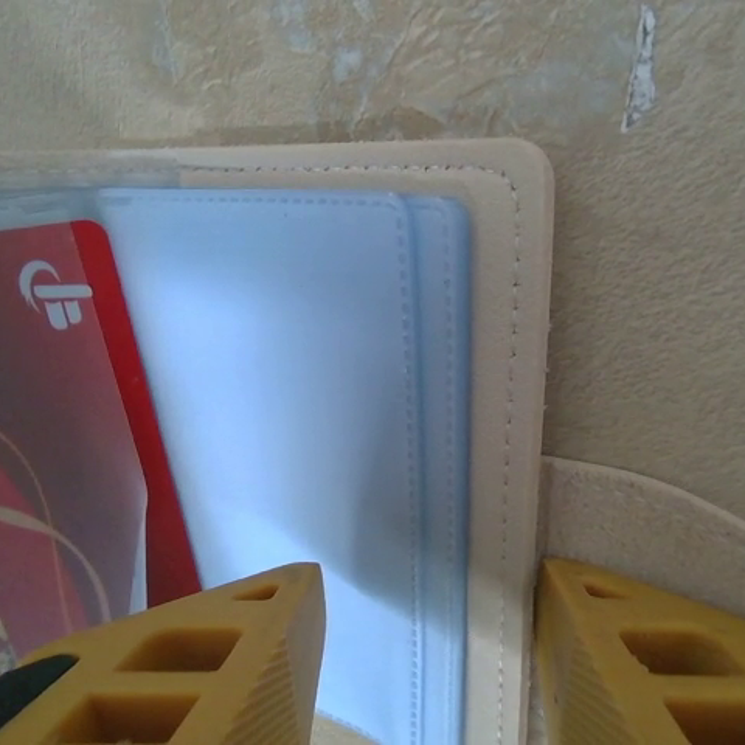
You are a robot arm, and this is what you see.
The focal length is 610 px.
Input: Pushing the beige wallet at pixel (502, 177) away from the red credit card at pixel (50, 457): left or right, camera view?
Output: Right
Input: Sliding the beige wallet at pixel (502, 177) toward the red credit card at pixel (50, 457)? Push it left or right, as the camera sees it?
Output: Left
